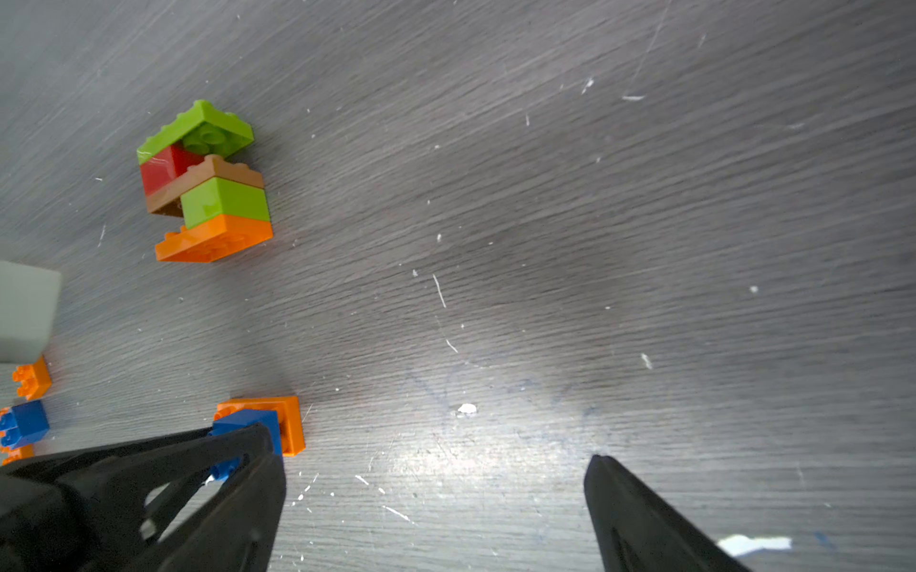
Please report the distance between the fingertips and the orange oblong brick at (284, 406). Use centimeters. 14.0 centimeters
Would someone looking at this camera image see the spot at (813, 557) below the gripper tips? Yes
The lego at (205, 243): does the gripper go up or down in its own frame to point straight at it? Up
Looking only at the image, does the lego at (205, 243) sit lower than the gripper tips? No
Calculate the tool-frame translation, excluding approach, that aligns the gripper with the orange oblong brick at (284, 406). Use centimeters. Left: 9.8 centimeters, down: 5.9 centimeters
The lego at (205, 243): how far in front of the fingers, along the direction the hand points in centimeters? 11.0 centimeters
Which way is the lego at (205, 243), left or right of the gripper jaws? Left
